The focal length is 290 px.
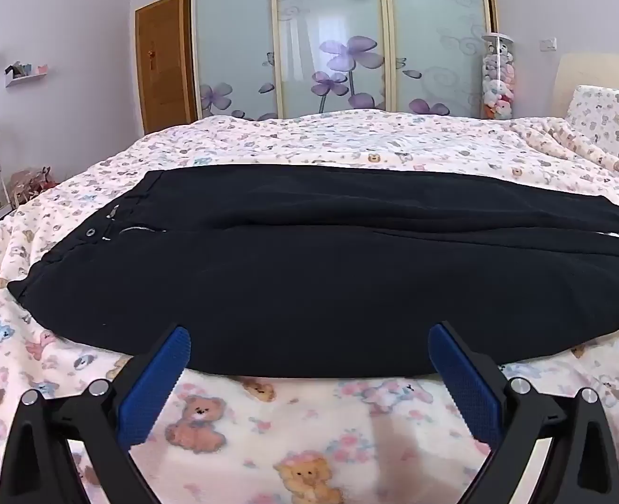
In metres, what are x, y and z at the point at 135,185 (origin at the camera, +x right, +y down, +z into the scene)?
(-0.358, -0.135, 0.506)

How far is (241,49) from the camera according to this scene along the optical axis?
178.6 centimetres

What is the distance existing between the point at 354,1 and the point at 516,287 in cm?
225.8

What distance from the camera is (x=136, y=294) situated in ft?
0.69

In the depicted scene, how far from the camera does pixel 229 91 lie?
198.3 centimetres

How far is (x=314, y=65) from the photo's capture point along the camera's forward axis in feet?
5.93

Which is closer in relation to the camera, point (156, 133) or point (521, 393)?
point (521, 393)

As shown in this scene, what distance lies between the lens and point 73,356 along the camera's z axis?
14.9 cm

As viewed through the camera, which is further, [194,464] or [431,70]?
[431,70]

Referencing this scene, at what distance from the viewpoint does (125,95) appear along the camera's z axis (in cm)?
234.7

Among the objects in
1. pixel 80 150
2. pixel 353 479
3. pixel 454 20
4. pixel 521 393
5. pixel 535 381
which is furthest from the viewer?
pixel 80 150

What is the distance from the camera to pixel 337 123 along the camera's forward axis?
1059 millimetres

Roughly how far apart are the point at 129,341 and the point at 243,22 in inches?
93.69

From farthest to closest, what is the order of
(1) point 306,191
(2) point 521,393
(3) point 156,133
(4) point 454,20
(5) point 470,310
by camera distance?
(4) point 454,20, (3) point 156,133, (1) point 306,191, (5) point 470,310, (2) point 521,393

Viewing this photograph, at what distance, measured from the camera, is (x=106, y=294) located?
0.21 meters

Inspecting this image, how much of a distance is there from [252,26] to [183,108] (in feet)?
2.86

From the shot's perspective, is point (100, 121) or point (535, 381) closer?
point (535, 381)

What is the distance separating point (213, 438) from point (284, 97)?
2235mm

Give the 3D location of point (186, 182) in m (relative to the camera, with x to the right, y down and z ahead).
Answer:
(-0.206, -0.116, 0.443)

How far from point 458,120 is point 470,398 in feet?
3.81

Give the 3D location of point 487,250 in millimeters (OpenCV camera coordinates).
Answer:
(171, -1, 240)

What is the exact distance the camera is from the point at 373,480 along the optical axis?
9.2cm

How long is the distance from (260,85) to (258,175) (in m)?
1.91
